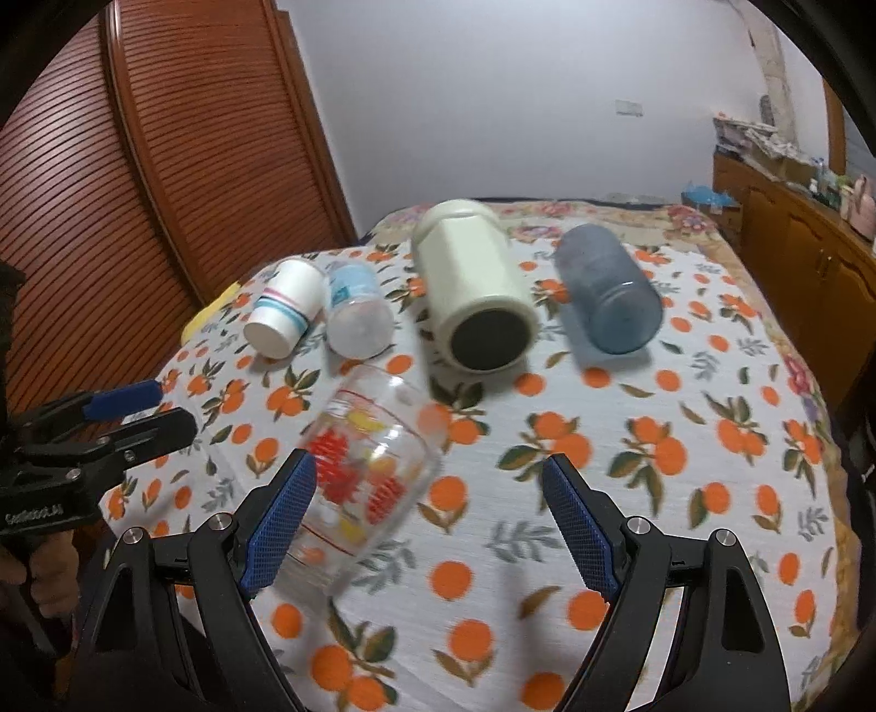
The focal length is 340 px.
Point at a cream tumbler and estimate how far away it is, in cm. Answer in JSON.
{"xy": [474, 291], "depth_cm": 19.5}
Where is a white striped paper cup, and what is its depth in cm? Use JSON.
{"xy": [284, 315], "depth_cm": 27.7}
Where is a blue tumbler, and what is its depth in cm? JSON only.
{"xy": [608, 291], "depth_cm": 19.6}
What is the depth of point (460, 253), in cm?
22.1
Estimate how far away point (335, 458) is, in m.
0.137
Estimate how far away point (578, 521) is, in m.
0.082
